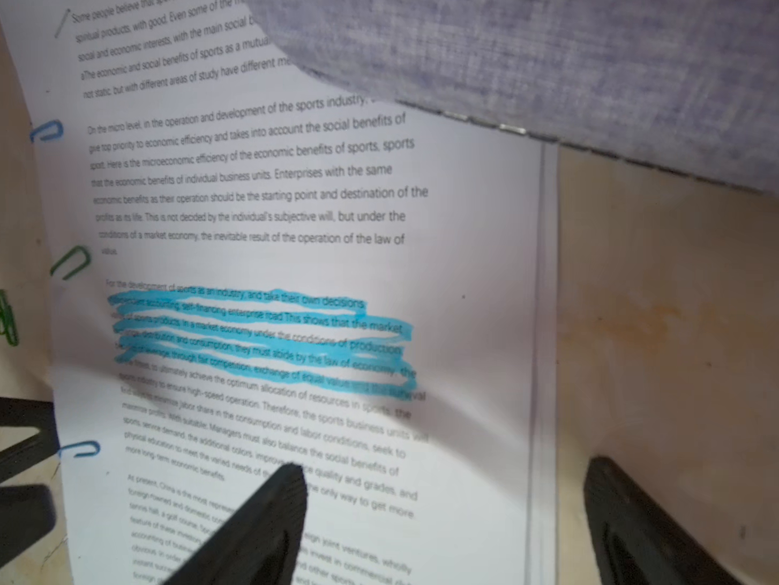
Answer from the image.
### Would the gripper have to move left to line up with the blue paperclip located at (53, 124)? Write 1 for yes and 0 for no.
1

### Which direction in the image, down or up, should the green paperclip located at (78, 249) be moved toward the blue paperclip located at (53, 124)?
up

### Based on the image, should the gripper go right or left to steer clear of the green paperclip located at (78, 249)?
right

